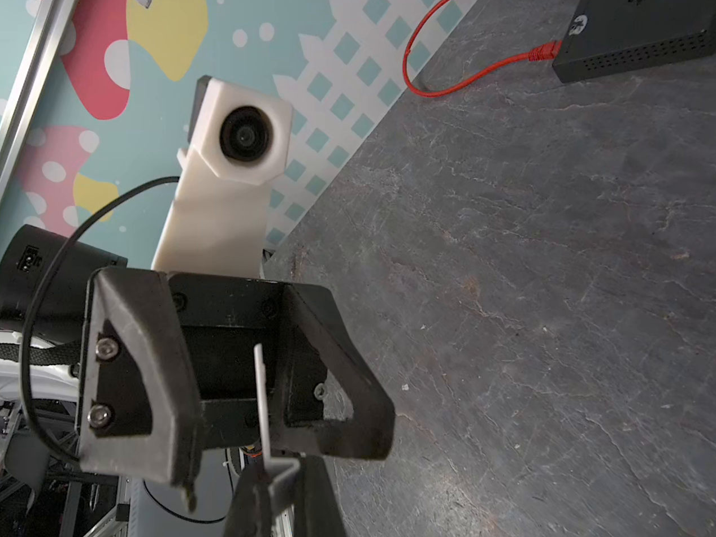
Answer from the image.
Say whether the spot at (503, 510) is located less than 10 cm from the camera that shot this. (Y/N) N
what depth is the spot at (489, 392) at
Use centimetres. 34.2 cm
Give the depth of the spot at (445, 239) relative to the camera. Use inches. 16.9 in
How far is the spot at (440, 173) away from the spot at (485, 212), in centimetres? 8.5 cm
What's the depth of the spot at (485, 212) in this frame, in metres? 0.410 m
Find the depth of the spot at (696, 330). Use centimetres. 28.1 cm
